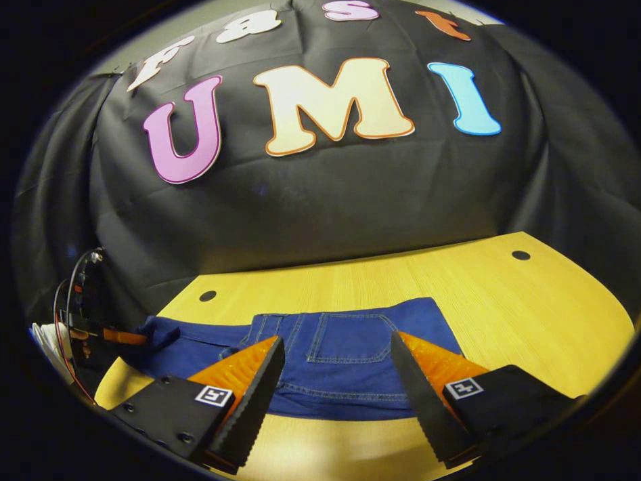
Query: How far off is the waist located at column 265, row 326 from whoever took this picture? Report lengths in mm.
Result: Close to 353mm.
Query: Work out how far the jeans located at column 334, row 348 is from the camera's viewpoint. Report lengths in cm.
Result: Maybe 27.3cm.
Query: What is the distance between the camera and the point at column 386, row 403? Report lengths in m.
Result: It's about 0.165m away.
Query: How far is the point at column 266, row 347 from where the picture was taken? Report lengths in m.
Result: It's 0.123m away.
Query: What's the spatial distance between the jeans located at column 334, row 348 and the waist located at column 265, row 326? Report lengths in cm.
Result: ~14.4cm
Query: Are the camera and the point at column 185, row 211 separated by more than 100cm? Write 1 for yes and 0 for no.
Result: 0
